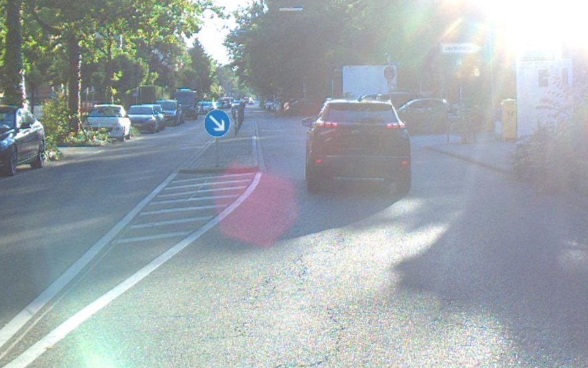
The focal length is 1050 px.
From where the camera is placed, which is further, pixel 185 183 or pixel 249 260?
pixel 185 183

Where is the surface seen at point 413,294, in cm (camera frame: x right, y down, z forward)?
(96, 85, 853)

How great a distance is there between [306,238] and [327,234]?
0.25 meters

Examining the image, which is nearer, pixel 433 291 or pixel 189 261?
pixel 433 291

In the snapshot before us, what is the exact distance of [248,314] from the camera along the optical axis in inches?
307

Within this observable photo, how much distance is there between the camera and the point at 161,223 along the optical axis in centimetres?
1347

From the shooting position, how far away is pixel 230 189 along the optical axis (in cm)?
1789

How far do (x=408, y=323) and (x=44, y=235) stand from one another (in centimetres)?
633

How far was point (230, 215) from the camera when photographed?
14205 mm

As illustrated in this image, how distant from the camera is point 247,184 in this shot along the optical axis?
63.5ft

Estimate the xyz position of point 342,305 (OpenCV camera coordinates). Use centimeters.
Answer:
(37, 88, 809)

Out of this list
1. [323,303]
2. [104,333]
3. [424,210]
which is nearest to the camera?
[104,333]

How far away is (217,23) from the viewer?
3820 cm

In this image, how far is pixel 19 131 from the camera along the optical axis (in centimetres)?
2469

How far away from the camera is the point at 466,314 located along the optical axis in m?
7.76

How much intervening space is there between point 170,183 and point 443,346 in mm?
13209

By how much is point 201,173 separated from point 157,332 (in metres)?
15.3

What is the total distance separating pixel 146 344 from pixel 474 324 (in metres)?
2.29

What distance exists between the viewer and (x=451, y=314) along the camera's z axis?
7.75 metres

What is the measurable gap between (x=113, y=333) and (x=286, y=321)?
1270 millimetres

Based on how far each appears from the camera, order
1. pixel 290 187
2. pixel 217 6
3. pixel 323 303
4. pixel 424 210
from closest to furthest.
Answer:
pixel 323 303, pixel 424 210, pixel 290 187, pixel 217 6

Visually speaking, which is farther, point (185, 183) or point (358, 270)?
point (185, 183)

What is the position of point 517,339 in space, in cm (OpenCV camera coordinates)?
(147, 98, 699)
